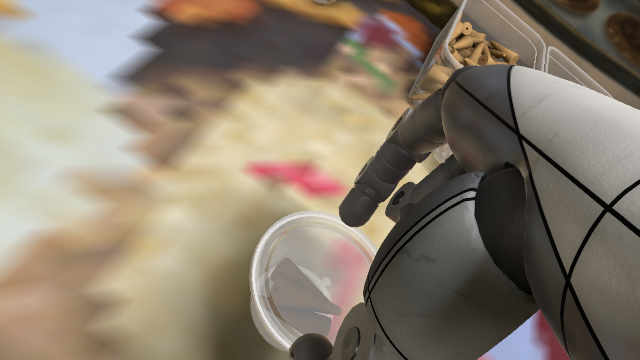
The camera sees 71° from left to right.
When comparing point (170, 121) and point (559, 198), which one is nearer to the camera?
point (559, 198)

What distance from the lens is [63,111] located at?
9.63 inches

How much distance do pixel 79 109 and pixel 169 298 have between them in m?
0.12

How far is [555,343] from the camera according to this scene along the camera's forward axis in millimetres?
342

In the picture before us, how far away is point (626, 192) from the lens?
6.1 centimetres

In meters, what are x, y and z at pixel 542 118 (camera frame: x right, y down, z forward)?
(0.043, -0.012, 0.085)

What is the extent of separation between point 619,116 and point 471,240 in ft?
0.11

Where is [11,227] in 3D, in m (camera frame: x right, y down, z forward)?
(-0.142, 0.022, 0.205)

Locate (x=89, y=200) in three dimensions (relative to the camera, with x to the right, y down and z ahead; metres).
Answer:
(-0.118, 0.010, 0.228)

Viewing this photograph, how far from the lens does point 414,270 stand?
8.9cm

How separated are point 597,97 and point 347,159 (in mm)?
247

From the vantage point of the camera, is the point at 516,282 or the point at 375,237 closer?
the point at 516,282

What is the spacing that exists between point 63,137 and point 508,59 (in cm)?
40.6

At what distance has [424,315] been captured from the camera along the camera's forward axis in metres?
0.09

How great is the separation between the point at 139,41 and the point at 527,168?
279 mm

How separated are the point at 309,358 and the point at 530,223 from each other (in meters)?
0.10

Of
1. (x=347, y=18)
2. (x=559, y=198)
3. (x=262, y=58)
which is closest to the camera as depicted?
(x=559, y=198)

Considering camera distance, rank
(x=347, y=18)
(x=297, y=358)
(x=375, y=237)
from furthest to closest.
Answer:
(x=347, y=18) → (x=375, y=237) → (x=297, y=358)

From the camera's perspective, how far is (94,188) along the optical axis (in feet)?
0.76

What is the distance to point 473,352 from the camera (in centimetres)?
9.1

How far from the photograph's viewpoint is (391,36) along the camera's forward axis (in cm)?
44.8

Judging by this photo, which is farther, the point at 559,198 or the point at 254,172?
the point at 254,172

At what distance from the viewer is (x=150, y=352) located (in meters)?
0.21
